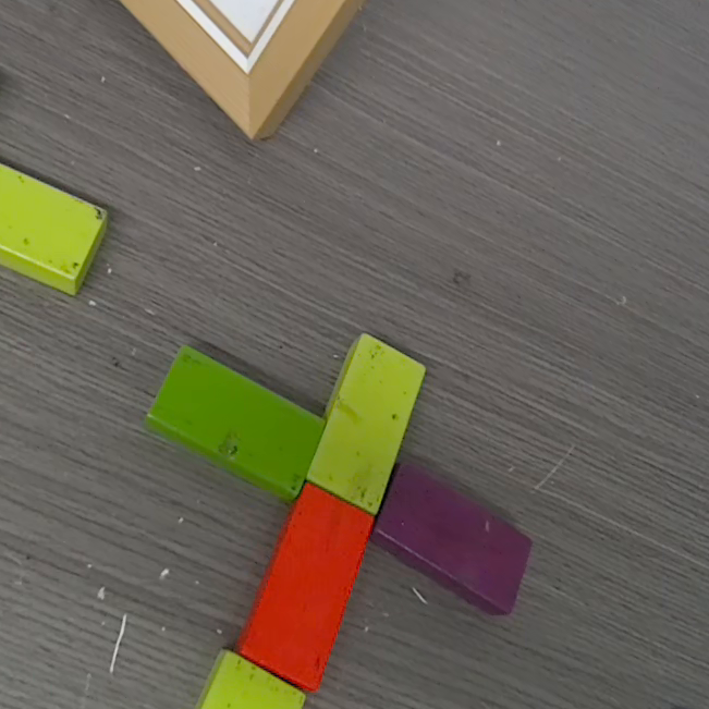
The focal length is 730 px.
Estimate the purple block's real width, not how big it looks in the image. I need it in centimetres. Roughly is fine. 3
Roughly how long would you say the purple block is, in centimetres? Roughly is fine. 6
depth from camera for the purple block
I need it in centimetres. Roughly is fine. 27
